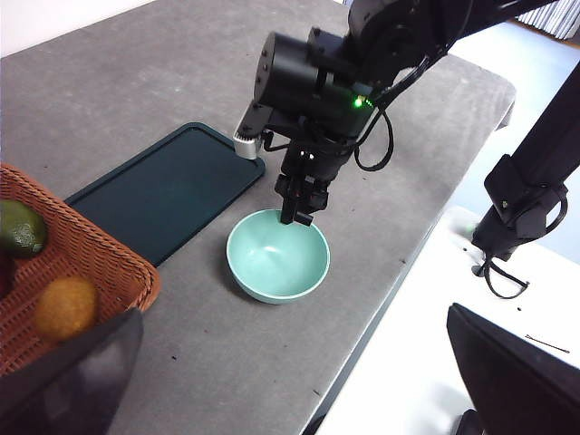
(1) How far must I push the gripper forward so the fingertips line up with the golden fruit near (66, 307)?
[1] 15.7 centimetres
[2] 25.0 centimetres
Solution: 2
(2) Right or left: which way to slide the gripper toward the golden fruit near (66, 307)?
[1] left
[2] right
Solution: 1
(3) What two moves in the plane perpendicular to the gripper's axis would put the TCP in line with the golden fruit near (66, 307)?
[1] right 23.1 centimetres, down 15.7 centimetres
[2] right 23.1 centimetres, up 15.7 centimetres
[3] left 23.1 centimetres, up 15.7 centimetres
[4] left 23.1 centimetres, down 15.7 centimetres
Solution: 4
